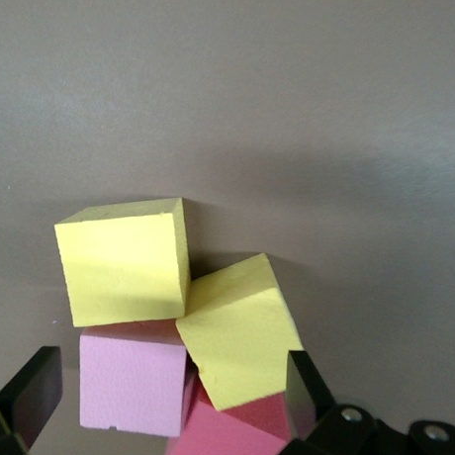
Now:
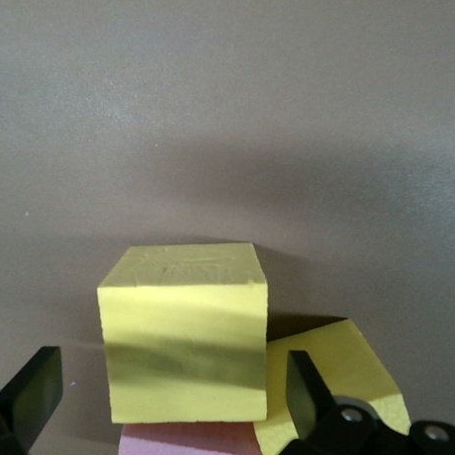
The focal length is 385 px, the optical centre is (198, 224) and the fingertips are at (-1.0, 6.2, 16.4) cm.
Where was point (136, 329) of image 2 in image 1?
[84, 253]
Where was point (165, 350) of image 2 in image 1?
[106, 268]
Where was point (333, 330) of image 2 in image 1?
[249, 261]
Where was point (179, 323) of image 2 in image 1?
[113, 247]
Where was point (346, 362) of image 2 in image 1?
[249, 277]
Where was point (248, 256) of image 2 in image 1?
[172, 203]
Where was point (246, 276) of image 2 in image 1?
[161, 210]
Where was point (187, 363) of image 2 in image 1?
[122, 277]
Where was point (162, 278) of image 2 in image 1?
[102, 217]
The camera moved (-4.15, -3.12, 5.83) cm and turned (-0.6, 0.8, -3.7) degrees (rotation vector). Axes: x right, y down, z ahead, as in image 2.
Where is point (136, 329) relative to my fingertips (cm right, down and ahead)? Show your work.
Same point in image 1: (84, 253)
Lens distortion: small
With the camera's turn undone = (84, 253) rotated by (0.6, -0.8, 3.7) degrees = (77, 241)
Parallax in y = 241 - 329 = -88 px
Pixels from centre = 241 - 224 = 17 px
Depth = (focal length × move down - pixels from centre × move ahead) / parallax = (385 × (-3.12) - 17 × 5.83) / (-88) = (-1201.2 - 99.11) / (-88) = -1300.31 / (-88) = 14.8 cm
Right of the camera = (x - centre x) × depth / focal length = (136 - 198) × 14.8 / 385 = -2.4 cm
Down from the camera = (y - centre y) × depth / focal length = (329 - 224) × 14.8 / 385 = 4.0 cm
Offset = (right, down, depth) - fingertips = (-2.4, 4.0, 14.8) - (-1.0, 6.2, 16.4) = (-1.4, -2.2, -1.6) cm
Is that point where the fingertips would close? no
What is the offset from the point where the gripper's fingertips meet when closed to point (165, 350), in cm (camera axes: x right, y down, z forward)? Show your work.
Same point in image 1: (106, 268)
Lens distortion: small
With the camera's turn undone = (106, 268) rotated by (0.6, -0.8, 3.7) degrees = (98, 258)
Parallax in y = 258 - 350 = -92 px
Pixels from centre = 258 - 224 = 34 px
Depth = (focal length × move down - pixels from centre × move ahead) / parallax = (385 × (-3.12) - 34 × 5.83) / (-92) = (-1201.2 - 198.22) / (-92) = -1399.42 / (-92) = 15.2 cm
Right of the camera = (x - centre x) × depth / focal length = (165 - 198) × 15.2 / 385 = -1.3 cm
Down from the camera = (y - centre y) × depth / focal length = (350 - 224) × 15.2 / 385 = 5.0 cm
Offset = (right, down, depth) - fingertips = (-1.3, 5.0, 15.2) - (-1.0, 6.2, 16.4) = (-0.3, -1.2, -1.2) cm
Is that point where the fingertips would close? maybe
